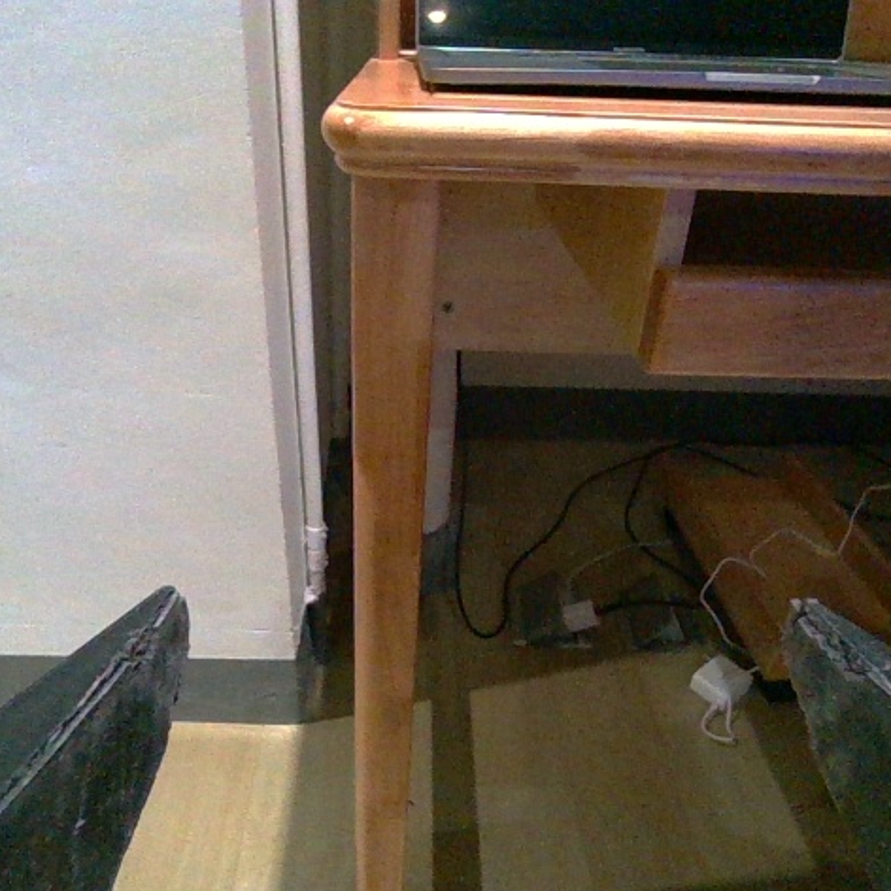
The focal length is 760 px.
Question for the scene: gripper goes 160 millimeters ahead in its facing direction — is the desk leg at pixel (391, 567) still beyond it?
yes
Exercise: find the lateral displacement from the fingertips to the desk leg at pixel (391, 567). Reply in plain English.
Approximately 24 millimeters to the left.
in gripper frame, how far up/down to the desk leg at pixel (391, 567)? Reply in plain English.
It's 202 millimeters down.
